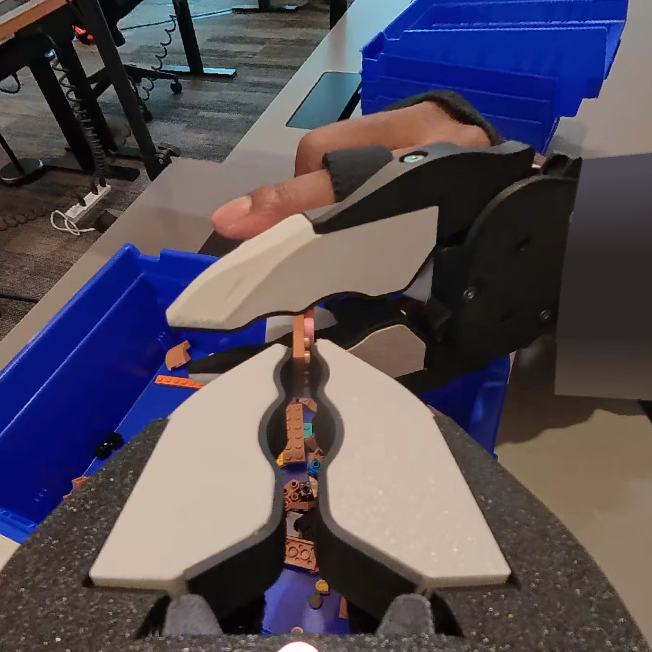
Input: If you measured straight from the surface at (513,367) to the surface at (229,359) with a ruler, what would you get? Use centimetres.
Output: 32.8cm
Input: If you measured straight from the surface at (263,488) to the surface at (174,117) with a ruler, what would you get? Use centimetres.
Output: 302.6cm
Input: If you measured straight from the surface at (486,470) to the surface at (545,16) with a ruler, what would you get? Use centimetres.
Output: 88.0cm
